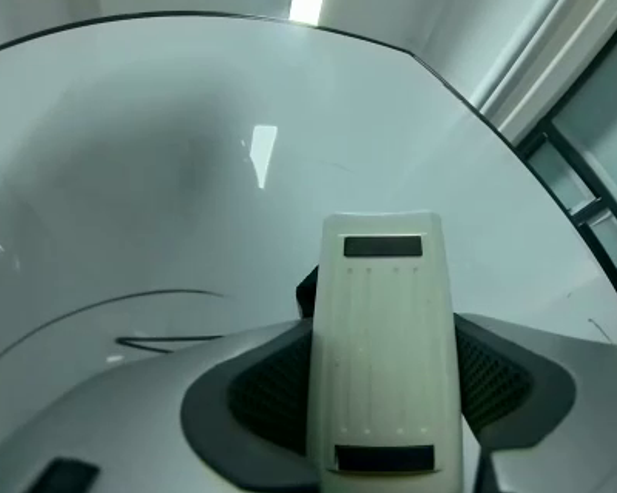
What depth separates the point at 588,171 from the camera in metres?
0.85

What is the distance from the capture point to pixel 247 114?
186 mm

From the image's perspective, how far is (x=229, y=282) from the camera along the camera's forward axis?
12.7 centimetres

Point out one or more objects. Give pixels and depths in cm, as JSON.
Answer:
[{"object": "eraser", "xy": [380, 358], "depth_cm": 8.9}]

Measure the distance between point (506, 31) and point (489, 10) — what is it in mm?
247

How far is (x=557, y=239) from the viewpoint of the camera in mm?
214

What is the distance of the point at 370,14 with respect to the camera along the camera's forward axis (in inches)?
50.39

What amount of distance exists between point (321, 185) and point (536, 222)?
0.30m

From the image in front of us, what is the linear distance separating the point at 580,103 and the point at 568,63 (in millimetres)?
339

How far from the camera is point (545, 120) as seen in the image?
3.225ft

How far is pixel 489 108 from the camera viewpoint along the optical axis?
126.4 centimetres

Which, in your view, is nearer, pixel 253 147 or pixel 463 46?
pixel 253 147

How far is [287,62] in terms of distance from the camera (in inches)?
9.69

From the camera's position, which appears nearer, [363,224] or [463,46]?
[363,224]

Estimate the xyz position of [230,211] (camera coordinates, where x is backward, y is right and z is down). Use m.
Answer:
(-0.144, -0.048, -0.020)

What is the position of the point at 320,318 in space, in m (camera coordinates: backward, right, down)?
(-0.103, 0.004, 0.031)

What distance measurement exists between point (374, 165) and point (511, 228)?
0.18 meters

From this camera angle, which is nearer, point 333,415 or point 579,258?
point 333,415
